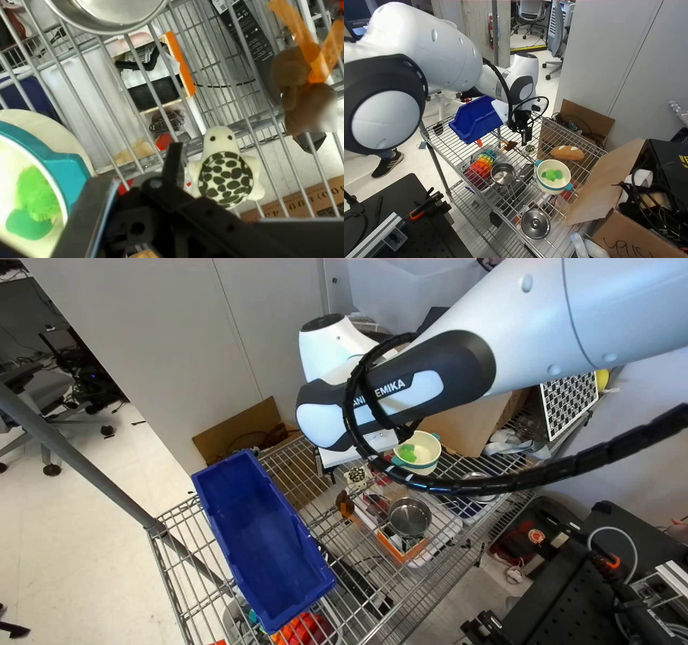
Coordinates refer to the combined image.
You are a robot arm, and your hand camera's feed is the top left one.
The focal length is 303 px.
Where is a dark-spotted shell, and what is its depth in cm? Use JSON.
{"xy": [226, 176], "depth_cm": 24.7}
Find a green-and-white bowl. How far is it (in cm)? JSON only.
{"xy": [62, 166], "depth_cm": 20.7}
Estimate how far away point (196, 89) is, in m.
0.90
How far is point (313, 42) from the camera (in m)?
0.21
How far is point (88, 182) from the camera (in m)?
0.11
